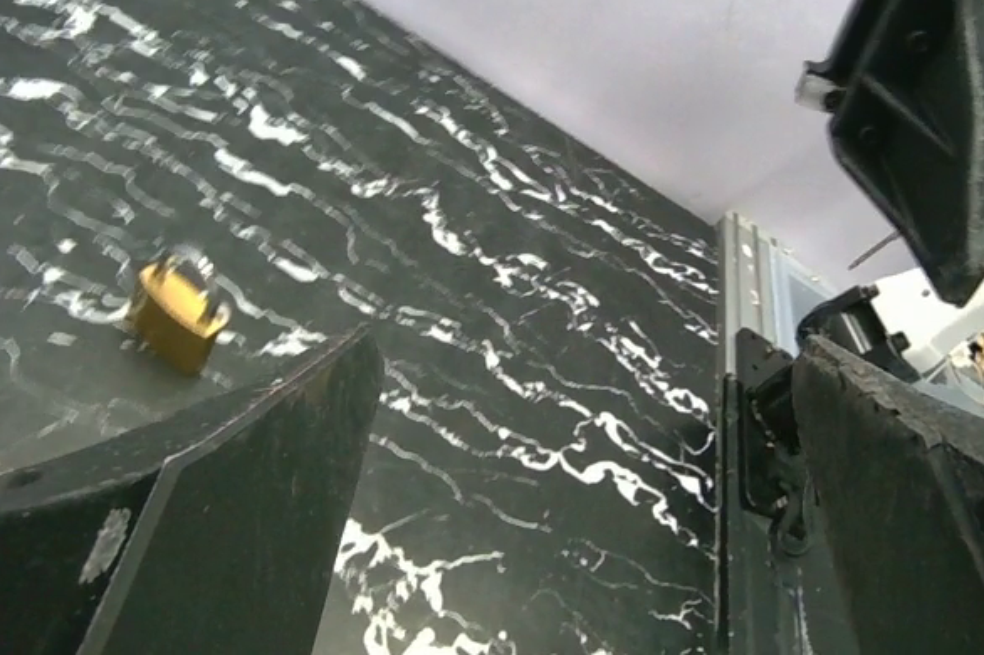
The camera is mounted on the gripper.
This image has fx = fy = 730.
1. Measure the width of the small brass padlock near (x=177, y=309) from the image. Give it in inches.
About 2.0 in
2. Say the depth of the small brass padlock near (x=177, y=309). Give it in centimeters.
About 35.6 cm
